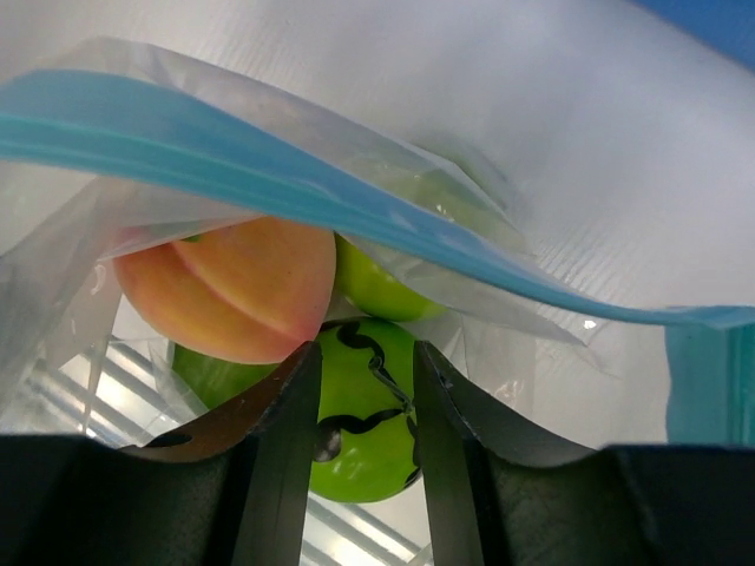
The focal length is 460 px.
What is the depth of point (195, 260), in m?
0.139
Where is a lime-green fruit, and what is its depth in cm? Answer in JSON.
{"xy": [366, 283], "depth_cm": 18.9}
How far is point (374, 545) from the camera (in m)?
0.294
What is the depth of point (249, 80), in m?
0.241
